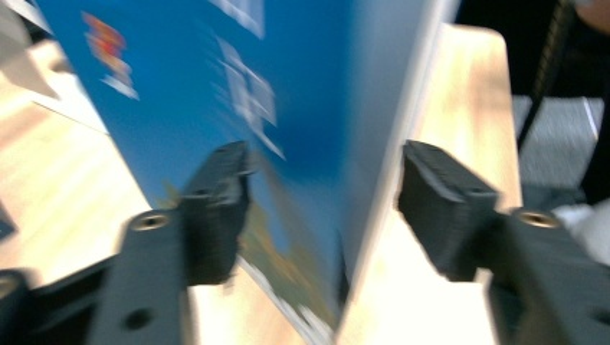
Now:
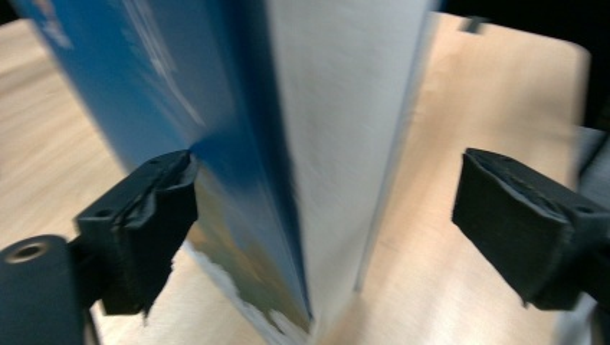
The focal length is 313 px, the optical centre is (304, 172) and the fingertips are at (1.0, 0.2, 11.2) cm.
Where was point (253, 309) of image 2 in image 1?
[286, 304]
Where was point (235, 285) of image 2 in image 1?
[270, 284]
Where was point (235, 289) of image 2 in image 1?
[270, 287]
